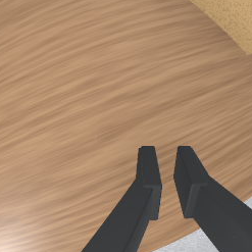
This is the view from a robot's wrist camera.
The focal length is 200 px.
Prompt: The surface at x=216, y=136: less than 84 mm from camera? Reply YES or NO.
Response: NO.

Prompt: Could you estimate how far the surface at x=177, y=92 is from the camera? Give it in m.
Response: 0.127 m.

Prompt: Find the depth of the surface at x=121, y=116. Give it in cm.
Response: 12.3 cm.

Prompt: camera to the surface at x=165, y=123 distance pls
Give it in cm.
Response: 12.8 cm.

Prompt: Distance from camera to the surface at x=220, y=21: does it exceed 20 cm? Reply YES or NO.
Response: NO.

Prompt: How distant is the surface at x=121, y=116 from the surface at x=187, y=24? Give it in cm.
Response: 7.9 cm.

